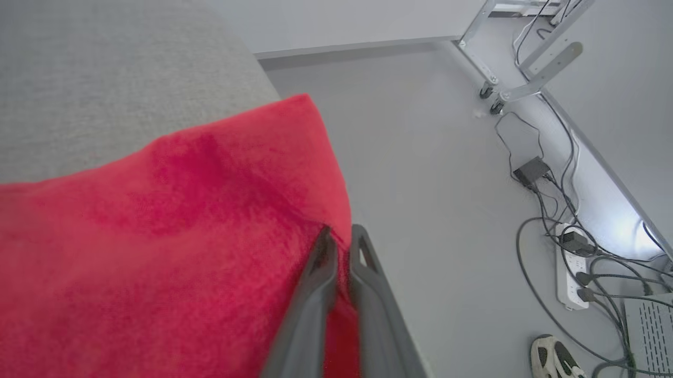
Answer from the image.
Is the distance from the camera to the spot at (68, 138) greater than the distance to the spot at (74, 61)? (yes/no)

No

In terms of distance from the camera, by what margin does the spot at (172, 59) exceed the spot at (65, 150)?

About 73 millimetres

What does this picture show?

A gripper is holding red cloth by its edge above a grey floor, with a white power strip and many cables off to the right.

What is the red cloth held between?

The two dark gripper fingers.

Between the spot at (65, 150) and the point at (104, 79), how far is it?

About 74 millimetres

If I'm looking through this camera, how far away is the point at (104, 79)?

About 197 millimetres

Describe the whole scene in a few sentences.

A gripper with two dark fingers is pinching a piece of red cloth that lies partly over a grey surface. Beyond it is a smooth grey floor with a metal frame on casters near the top. On the right, tangled black cables run around a white power strip, with part of a shoe visible near the bottom.

